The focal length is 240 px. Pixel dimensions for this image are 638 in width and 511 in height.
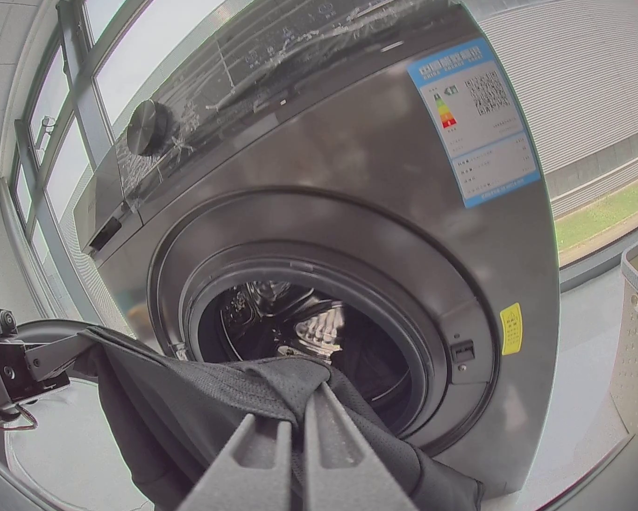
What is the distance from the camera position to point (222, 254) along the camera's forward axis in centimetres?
24.3

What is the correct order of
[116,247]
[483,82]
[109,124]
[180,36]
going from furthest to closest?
[109,124] → [180,36] → [116,247] → [483,82]

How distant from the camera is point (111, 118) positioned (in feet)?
3.216

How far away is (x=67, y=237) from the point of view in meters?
1.451

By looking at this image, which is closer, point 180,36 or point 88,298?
point 180,36

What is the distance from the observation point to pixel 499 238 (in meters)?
0.165

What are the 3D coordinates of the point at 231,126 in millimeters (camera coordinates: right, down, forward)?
(-70, -107, 177)

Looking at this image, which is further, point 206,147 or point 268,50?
point 206,147

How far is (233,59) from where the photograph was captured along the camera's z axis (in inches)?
6.15

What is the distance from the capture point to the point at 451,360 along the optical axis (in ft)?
0.720

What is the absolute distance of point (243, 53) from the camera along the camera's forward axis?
153 mm

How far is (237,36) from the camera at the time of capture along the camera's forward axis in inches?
5.95

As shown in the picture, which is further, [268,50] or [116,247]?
[116,247]

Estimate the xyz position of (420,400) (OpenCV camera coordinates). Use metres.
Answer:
(0.117, 0.163, 0.244)

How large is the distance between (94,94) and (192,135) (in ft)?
5.605

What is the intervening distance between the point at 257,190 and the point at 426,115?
5.66 inches

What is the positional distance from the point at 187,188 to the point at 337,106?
0.521 ft

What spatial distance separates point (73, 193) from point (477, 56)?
2.153 meters

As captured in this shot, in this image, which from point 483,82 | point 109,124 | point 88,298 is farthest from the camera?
point 88,298

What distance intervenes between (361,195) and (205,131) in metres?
0.143

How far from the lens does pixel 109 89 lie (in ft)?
3.032

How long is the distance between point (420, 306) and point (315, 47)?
0.736 feet

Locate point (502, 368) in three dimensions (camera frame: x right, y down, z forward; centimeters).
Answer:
(18.5, 11.3, 20.1)
